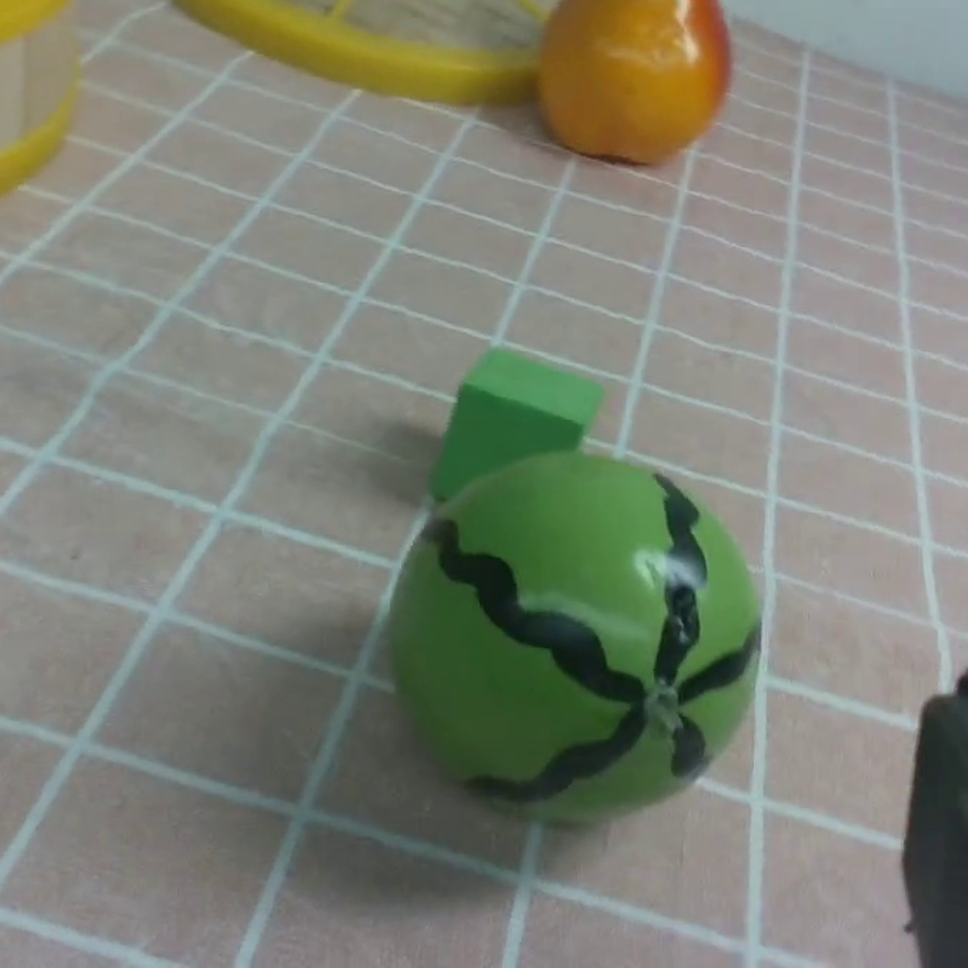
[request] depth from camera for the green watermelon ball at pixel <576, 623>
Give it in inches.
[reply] 9.4 inches
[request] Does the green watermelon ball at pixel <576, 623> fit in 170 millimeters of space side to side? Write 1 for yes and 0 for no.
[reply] 1
